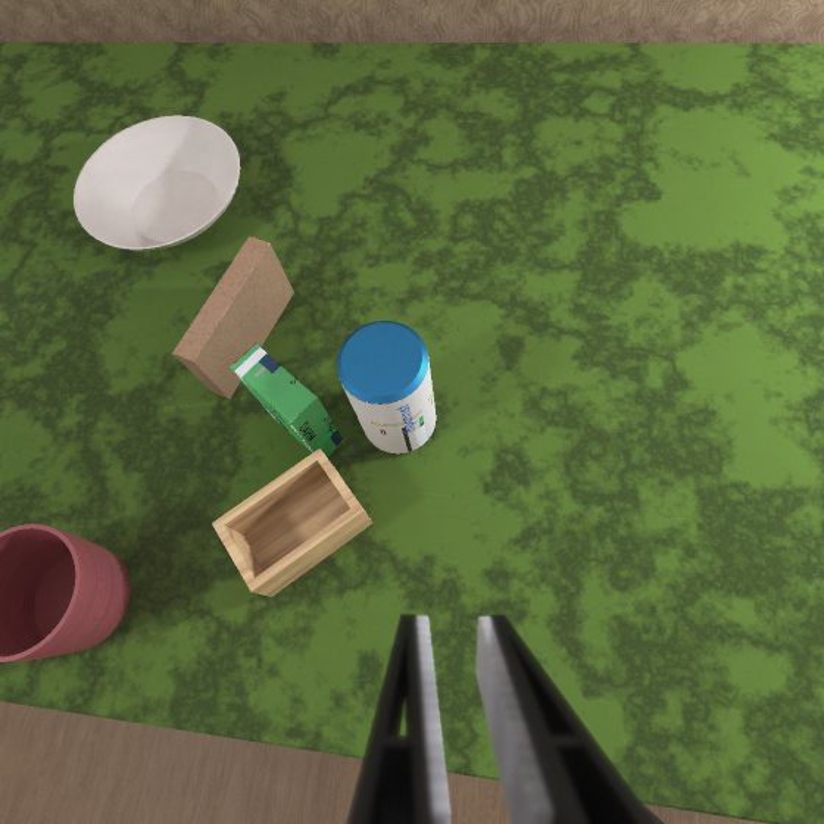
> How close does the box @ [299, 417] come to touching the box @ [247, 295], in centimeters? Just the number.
4.4
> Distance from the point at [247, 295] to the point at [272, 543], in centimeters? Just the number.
21.6
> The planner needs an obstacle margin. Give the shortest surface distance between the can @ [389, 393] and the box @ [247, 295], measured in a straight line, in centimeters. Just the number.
12.4
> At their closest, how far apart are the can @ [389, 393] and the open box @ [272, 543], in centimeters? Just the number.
3.8
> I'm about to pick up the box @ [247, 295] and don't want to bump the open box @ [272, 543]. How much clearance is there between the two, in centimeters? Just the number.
11.3
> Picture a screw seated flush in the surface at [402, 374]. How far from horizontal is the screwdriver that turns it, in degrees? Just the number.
90
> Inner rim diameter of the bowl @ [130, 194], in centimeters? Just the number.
17.1
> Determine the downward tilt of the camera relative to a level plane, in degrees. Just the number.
68
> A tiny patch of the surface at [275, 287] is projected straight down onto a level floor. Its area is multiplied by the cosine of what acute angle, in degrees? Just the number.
90
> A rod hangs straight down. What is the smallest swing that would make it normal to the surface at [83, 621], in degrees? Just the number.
87
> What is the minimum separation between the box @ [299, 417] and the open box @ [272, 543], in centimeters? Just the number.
0.7
